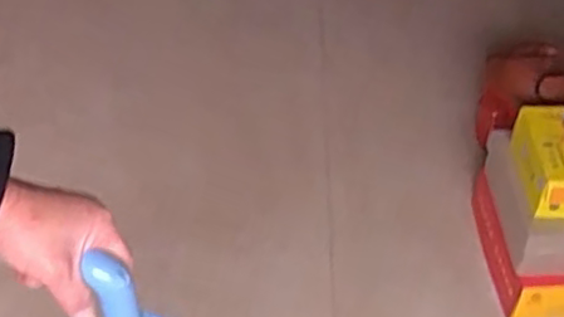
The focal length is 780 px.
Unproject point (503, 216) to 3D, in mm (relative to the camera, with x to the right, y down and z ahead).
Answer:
(400, 106, 1386)

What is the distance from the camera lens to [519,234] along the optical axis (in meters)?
1.334

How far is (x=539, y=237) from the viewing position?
4.208 feet

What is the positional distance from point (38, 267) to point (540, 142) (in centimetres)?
104.8

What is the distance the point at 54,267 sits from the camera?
1.526ft

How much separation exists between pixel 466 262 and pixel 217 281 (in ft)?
1.620

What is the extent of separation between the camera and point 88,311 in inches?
19.33

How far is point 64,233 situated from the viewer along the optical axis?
47.0 cm

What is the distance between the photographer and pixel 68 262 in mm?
469

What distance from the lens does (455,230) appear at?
1.621 metres

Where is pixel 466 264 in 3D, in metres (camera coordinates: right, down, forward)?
(0.366, 0.210, 1.513)

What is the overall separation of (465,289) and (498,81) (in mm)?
435

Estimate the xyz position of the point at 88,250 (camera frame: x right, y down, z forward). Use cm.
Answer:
(-12.0, 5.8, 48.3)

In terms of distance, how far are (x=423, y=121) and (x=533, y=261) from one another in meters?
0.585

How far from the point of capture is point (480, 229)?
5.038 ft

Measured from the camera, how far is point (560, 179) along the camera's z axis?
124.6cm
